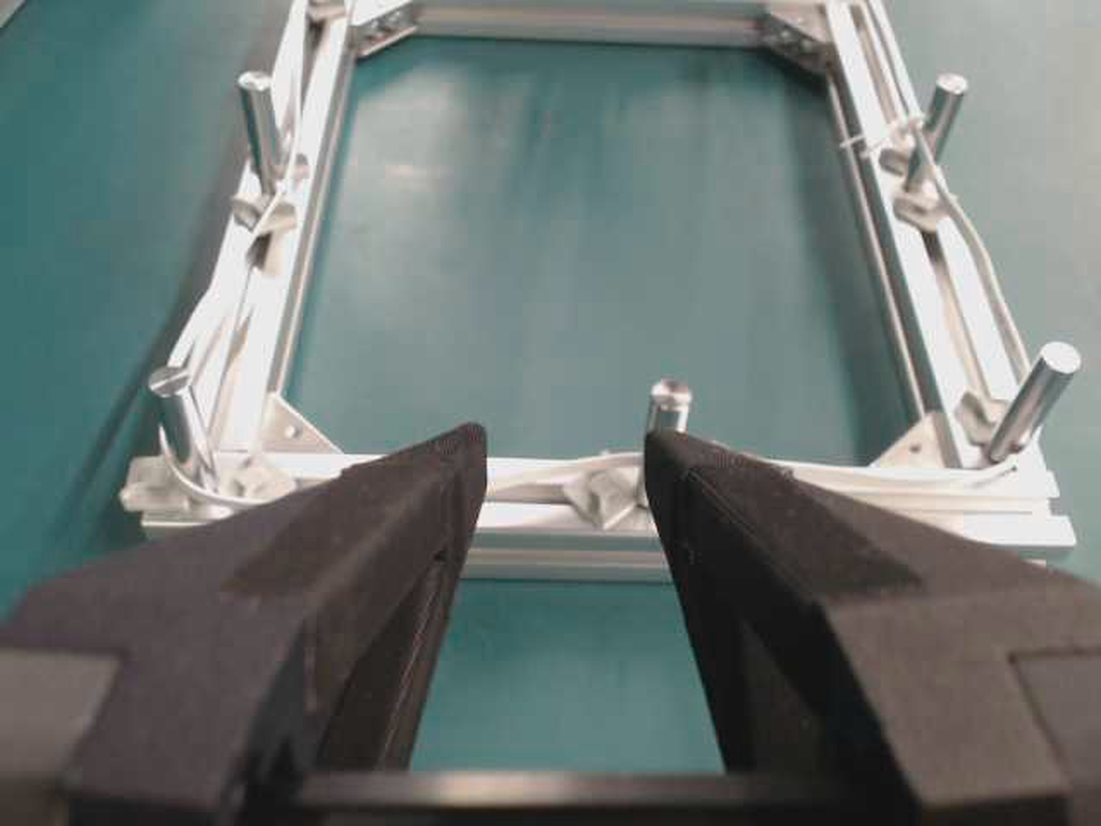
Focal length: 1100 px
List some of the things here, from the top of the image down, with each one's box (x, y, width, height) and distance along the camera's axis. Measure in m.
1. aluminum frame: [120, 0, 955, 580]; 0.383 m
2. white cable: [167, 2, 141, 365]; 0.415 m
3. white cable: [865, 3, 164, 377]; 0.465 m
4. metal peg: [237, 72, 49, 122]; 0.435 m
5. metal peg: [905, 74, 64, 119]; 0.432 m
6. metal peg: [986, 342, 94, 121]; 0.339 m
7. metal peg: [148, 367, 69, 122]; 0.340 m
8. metal peg: [637, 379, 56, 127]; 0.323 m
9. white cable: [158, 428, 109, 83]; 0.352 m
10. white cable: [487, 451, 155, 46]; 0.369 m
11. white cable: [766, 456, 252, 33]; 0.372 m

